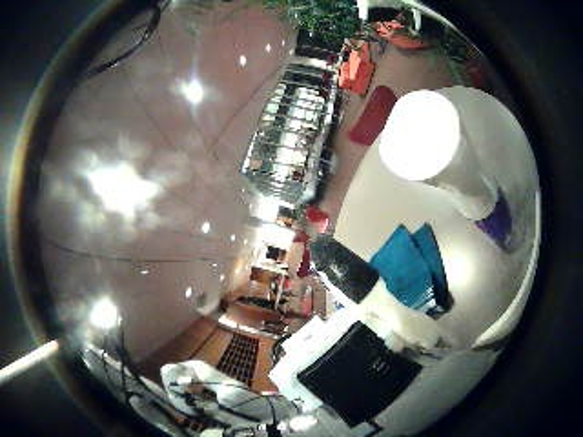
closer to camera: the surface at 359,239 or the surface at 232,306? The surface at 359,239
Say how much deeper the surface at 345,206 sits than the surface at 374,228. 12.5in
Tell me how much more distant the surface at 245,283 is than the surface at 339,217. 195.5in
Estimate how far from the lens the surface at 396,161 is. 14.5in
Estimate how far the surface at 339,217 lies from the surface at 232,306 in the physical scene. 227.2in
